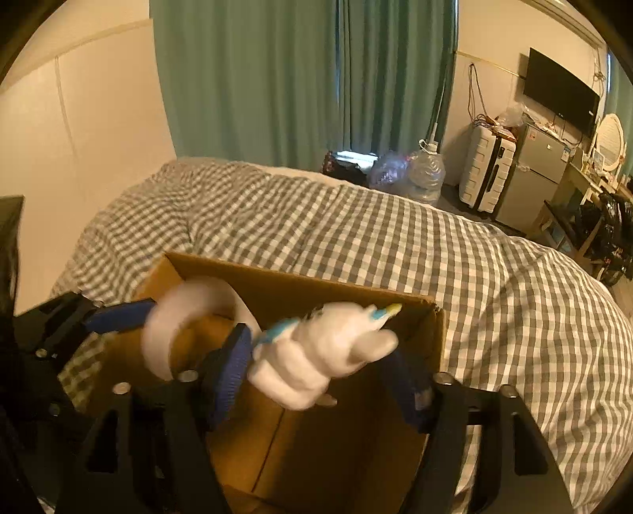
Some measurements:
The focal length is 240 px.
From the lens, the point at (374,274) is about 27 cm away.
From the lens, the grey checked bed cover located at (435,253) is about 27 cm away.
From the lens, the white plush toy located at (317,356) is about 10 cm away.
